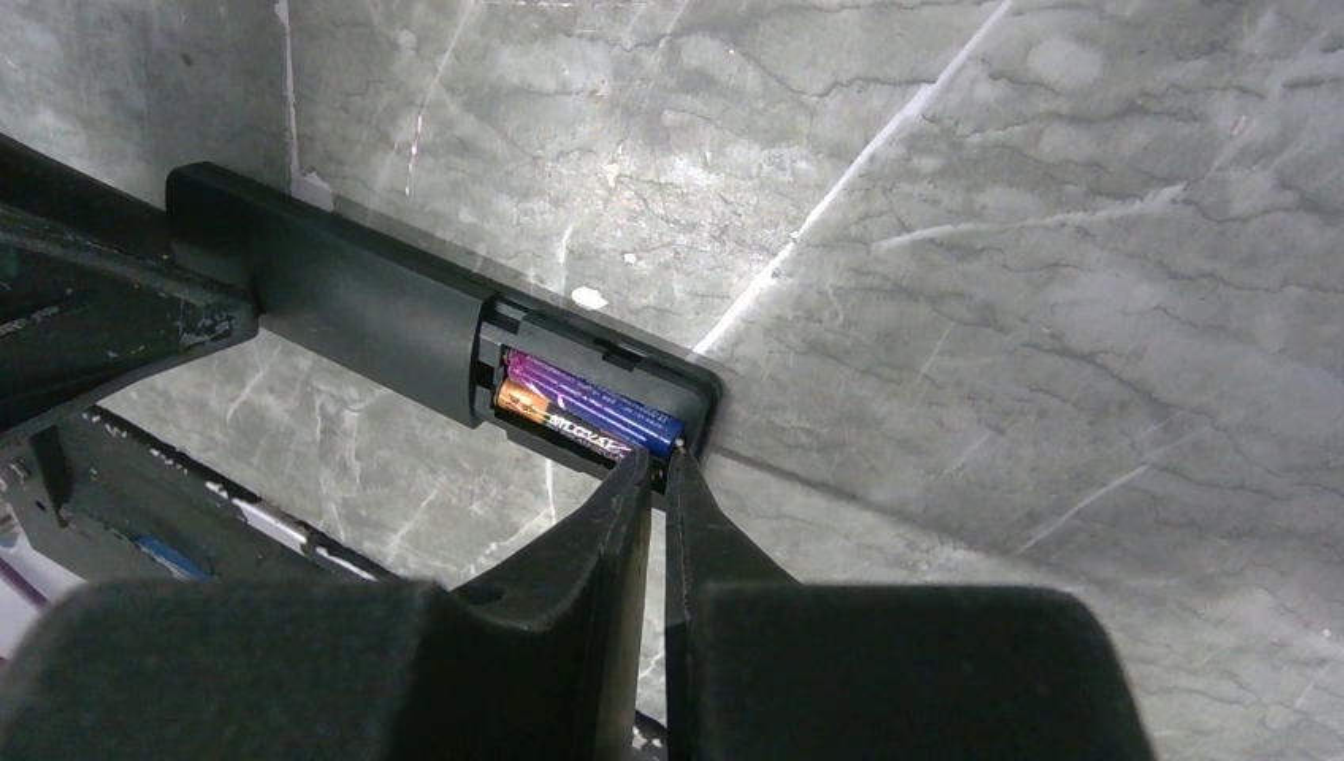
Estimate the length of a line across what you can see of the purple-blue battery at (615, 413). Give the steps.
True span ≈ 4.5 cm
Opposite edges: (507, 365), (678, 441)
Apparent span = sqrt((678 - 507)^2 + (441 - 365)^2) = 187 px
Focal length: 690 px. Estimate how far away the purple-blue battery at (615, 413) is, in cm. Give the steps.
Distance from the camera = focal length * true span / apparent span = 690 * 4.5 / 187 = 16.6 cm
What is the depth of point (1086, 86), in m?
0.103
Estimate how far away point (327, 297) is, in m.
0.170
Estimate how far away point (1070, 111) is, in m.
0.105
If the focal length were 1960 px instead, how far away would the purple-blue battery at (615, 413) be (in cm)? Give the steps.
Distance from the camera = focal length * true span / apparent span = 1960 * 4.5 / 187 = 47.2 cm
